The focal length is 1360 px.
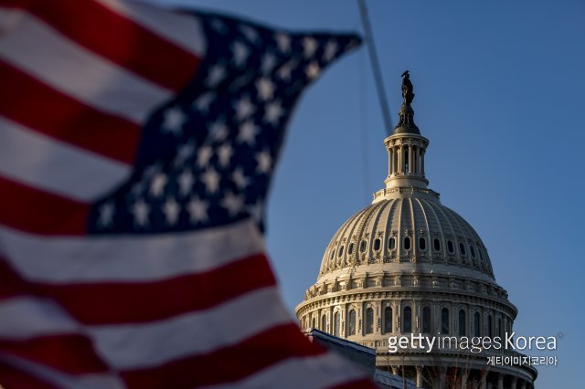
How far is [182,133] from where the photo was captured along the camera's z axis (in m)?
11.0

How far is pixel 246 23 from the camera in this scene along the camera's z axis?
447 inches

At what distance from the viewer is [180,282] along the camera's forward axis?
11008mm

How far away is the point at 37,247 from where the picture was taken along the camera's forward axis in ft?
33.5

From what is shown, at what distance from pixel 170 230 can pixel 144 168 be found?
0.57m

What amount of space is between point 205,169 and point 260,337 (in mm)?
1483

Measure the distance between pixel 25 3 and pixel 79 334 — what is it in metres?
2.57

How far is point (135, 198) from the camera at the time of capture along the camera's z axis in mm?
10844

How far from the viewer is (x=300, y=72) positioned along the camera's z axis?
11.6 metres

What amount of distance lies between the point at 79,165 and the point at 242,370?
2.25m

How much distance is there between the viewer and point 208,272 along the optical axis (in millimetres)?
11250

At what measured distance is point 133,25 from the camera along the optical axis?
35.5ft

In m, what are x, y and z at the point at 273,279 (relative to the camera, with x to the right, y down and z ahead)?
(-0.16, 0.73, 11.70)

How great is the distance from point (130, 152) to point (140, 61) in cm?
74

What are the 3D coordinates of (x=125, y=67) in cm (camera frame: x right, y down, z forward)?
(-132, -101, 1077)

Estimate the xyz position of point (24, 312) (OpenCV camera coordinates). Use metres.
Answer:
(-2.02, 0.89, 10.25)

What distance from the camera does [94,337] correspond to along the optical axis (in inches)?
412

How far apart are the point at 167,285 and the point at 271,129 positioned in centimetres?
175
